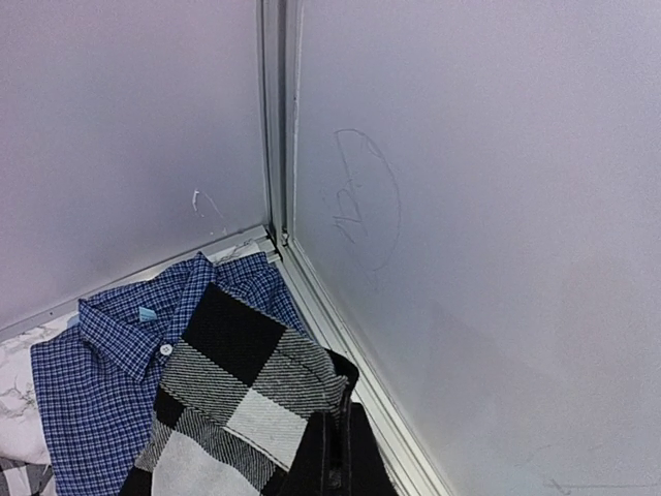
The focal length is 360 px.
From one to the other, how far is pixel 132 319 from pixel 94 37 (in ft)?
0.918

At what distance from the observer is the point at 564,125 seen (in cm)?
12.2

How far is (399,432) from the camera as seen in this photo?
0.359 metres

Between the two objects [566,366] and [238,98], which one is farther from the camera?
[238,98]

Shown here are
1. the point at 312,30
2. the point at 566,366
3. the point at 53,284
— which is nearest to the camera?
the point at 566,366

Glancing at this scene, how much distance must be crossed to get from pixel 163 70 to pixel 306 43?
137mm

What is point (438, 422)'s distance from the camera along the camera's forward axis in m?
0.319

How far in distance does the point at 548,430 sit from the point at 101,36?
45.8cm

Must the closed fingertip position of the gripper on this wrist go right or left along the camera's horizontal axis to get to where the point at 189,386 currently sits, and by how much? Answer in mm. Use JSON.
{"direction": "left", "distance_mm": 47}

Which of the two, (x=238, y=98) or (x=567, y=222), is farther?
(x=238, y=98)

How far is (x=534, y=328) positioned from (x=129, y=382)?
1.103 ft

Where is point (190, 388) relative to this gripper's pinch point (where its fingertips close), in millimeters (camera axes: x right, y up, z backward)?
(-46, 3, -16)

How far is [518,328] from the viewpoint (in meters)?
0.189

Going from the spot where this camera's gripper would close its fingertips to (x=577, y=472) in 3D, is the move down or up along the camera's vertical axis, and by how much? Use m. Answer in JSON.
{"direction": "down", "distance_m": 0.099}

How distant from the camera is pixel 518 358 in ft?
0.642

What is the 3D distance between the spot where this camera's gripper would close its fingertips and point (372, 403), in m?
0.318

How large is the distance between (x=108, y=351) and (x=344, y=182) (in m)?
0.289

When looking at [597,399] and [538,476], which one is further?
[538,476]

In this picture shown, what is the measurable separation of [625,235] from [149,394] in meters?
0.368

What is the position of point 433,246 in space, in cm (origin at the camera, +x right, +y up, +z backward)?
(7.9, -0.1, -24.5)

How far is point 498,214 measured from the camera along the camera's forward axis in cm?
17.8

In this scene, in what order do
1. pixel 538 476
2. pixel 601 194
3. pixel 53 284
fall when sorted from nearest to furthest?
pixel 601 194, pixel 538 476, pixel 53 284

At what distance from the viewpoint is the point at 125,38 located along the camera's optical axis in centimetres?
24.4

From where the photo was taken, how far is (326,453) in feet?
0.229

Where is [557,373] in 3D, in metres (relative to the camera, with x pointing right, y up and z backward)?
(0.137, -0.075, -0.167)

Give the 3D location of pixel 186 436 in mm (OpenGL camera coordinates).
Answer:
(-48, -68, -108)

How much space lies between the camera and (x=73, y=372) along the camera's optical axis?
278 millimetres
